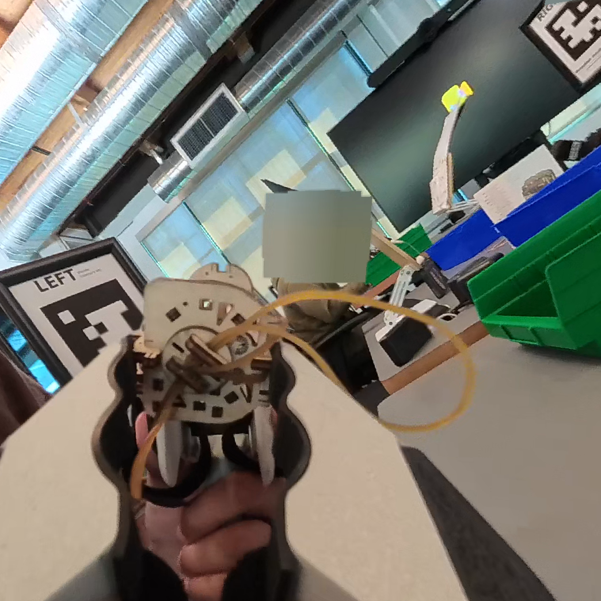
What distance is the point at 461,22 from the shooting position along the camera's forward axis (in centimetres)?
394.9

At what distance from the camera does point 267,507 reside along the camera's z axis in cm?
22.0

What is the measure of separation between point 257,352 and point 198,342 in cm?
1.8

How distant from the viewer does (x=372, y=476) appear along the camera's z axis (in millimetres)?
85

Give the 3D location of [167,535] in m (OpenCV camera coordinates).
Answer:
(-0.074, 0.132, 0.230)

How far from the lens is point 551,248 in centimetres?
65.9

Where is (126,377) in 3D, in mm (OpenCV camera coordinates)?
(-46, 21, 113)

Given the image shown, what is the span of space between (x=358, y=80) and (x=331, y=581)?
5.821 m

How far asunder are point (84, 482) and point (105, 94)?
12.867 feet

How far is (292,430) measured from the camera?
99mm

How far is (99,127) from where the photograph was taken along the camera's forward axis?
3450 millimetres

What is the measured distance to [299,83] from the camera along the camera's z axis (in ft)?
18.025

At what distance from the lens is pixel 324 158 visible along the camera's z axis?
5.511 metres

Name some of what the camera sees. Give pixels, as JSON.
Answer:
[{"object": "yellow rubber band", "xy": [426, 369]}]
